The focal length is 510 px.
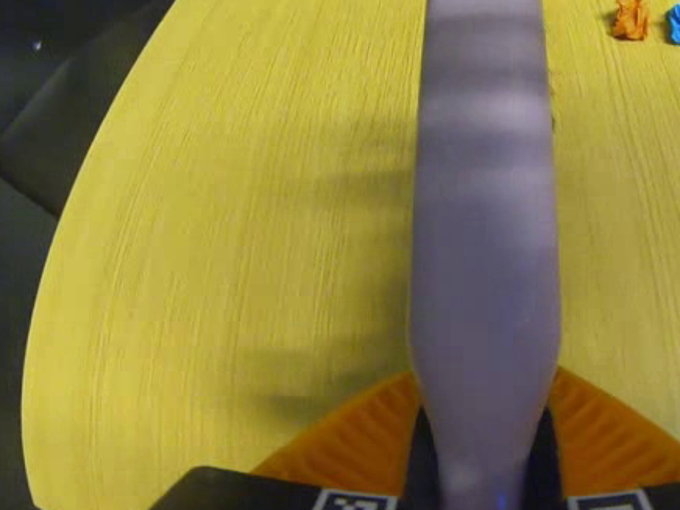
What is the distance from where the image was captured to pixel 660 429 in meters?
0.10

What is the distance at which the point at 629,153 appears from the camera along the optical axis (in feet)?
0.80

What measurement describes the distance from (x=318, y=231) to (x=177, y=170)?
13.7cm

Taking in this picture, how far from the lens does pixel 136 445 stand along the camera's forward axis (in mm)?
287

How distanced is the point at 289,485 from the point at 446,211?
77 mm

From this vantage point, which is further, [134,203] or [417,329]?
[134,203]

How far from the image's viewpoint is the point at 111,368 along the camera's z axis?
31.4cm

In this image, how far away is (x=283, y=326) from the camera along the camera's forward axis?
0.28 m

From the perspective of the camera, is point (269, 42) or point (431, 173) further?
point (269, 42)

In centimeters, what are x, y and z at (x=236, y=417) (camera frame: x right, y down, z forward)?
(-6.4, 10.6, 27.0)

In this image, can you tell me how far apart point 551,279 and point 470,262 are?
0.064ft

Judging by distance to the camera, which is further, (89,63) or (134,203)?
(89,63)

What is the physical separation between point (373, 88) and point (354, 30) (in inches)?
3.01

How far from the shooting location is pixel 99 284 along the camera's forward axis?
344 mm

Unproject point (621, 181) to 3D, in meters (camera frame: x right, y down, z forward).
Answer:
(0.154, -0.042, 0.241)

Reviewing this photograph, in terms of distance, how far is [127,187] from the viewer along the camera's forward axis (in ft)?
1.22

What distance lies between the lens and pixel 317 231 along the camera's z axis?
0.965 ft
